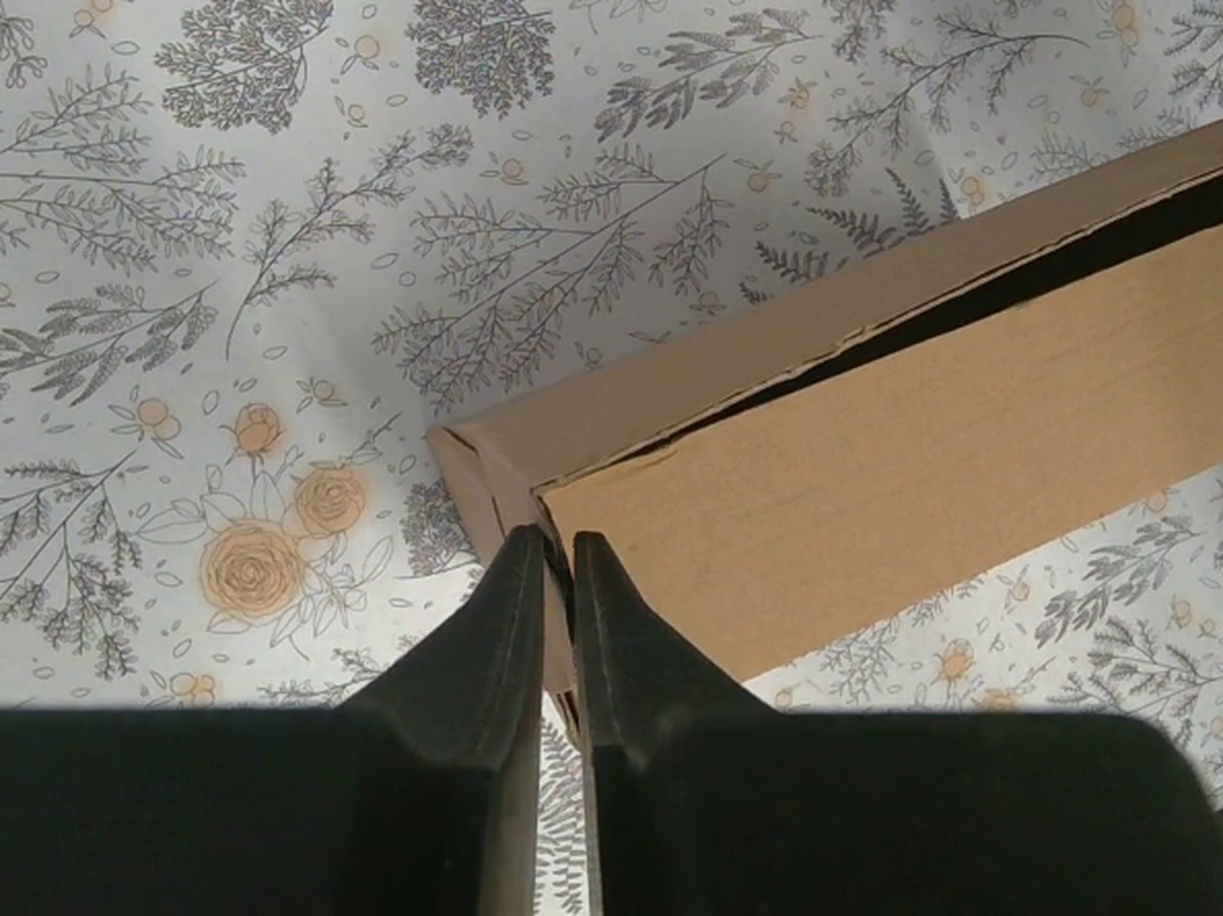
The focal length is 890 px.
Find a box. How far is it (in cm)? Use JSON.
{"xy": [845, 447], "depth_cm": 19.6}
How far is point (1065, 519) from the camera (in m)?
0.212
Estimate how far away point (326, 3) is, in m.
0.340
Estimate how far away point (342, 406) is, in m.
0.353
